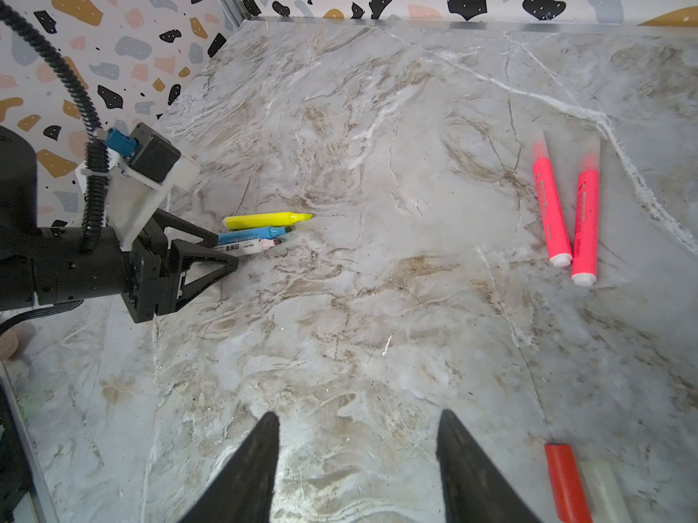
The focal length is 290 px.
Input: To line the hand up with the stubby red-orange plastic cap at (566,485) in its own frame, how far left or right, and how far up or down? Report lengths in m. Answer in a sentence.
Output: Move 0.125 metres right and 0.106 metres down.
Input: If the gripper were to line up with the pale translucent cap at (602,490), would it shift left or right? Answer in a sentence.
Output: That's right.
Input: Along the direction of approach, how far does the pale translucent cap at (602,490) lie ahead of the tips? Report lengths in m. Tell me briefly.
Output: Around 0.042 metres to go.
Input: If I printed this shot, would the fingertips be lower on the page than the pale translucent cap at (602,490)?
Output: No.
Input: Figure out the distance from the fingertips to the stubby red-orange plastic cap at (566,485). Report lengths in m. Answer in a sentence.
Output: The gap is 0.169 metres.
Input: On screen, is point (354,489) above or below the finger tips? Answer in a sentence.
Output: Point (354,489) appears below the finger tips in the photo.
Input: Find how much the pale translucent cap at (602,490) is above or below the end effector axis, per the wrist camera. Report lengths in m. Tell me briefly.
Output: Around 0.112 metres down, I think.
